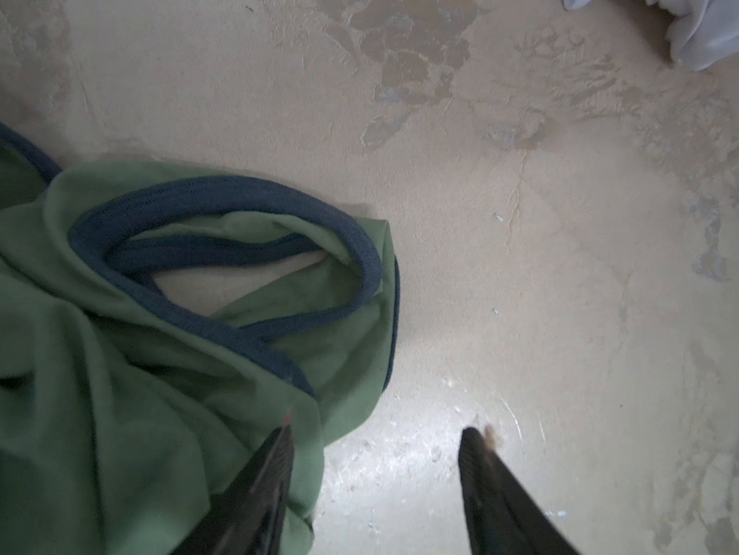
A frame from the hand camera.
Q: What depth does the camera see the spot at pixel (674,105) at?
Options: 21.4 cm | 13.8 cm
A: 21.4 cm
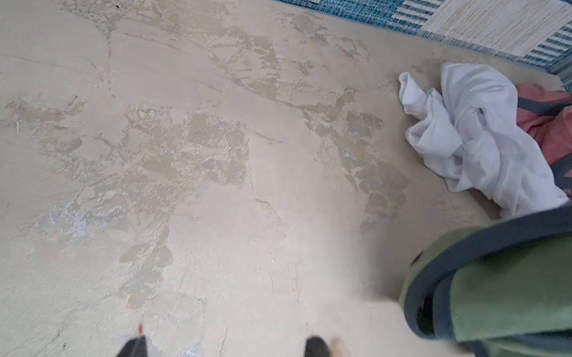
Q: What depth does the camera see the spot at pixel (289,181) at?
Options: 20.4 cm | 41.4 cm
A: 41.4 cm
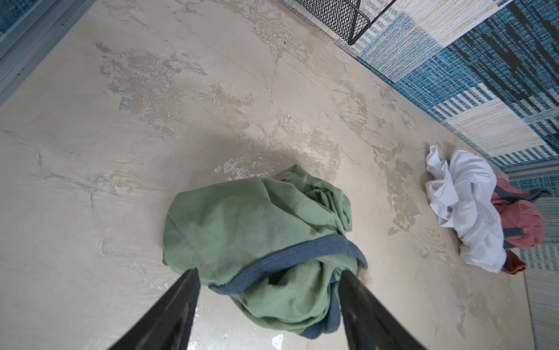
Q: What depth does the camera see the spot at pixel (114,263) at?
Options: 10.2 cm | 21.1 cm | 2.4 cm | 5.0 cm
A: 21.1 cm
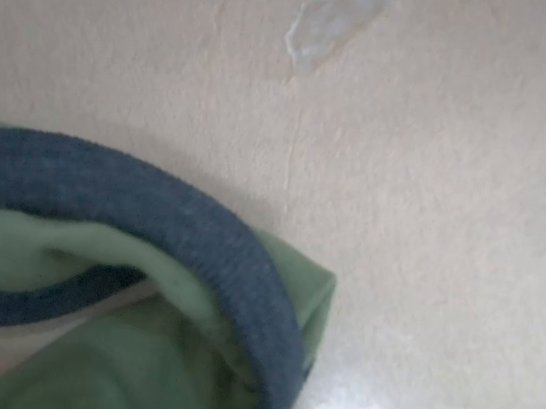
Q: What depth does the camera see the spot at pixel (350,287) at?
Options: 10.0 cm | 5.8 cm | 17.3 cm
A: 10.0 cm
